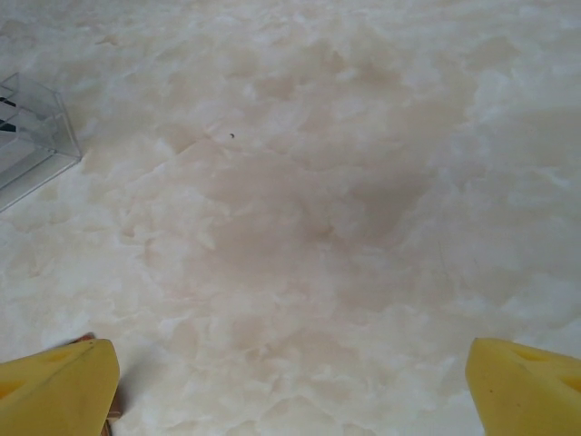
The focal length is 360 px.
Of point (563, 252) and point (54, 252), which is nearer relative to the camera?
point (563, 252)

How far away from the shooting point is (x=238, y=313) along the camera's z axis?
0.24 m

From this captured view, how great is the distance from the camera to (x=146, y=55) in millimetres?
341

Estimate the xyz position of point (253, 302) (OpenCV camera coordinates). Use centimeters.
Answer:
(-2.4, 5.3, 23.6)

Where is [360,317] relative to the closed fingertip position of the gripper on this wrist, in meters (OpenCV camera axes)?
(0.042, 0.023, 0.124)

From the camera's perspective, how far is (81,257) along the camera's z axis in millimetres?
280

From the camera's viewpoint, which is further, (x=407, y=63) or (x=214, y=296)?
(x=407, y=63)

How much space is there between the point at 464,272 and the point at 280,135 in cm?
16.1

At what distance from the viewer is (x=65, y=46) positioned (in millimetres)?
375

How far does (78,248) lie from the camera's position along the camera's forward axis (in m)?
0.28

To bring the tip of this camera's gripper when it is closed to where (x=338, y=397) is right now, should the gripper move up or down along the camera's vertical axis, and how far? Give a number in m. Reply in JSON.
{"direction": "down", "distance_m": 0.066}

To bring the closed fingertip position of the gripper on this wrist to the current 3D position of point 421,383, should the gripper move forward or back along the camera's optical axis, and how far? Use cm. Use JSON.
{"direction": "forward", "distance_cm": 10.5}

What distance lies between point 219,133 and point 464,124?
0.18 meters

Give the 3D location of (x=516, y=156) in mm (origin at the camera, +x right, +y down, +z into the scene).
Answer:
(146, -42, 228)

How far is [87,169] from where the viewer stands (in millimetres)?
310

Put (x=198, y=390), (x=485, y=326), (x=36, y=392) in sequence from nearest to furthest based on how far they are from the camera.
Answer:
1. (x=36, y=392)
2. (x=485, y=326)
3. (x=198, y=390)

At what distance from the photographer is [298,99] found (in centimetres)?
28.3

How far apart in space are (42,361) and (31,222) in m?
0.29

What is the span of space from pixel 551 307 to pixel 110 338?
28.0 centimetres

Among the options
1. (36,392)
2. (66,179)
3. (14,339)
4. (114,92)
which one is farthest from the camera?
(114,92)

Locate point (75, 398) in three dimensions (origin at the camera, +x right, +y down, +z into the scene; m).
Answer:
(-0.047, 0.039, 0.078)

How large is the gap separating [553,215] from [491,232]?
0.04 metres

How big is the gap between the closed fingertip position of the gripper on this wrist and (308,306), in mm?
135

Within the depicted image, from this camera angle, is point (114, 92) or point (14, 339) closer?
point (14, 339)

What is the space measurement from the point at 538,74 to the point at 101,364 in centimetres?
30.1

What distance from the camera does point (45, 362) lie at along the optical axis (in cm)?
7.7

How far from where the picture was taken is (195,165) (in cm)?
28.4
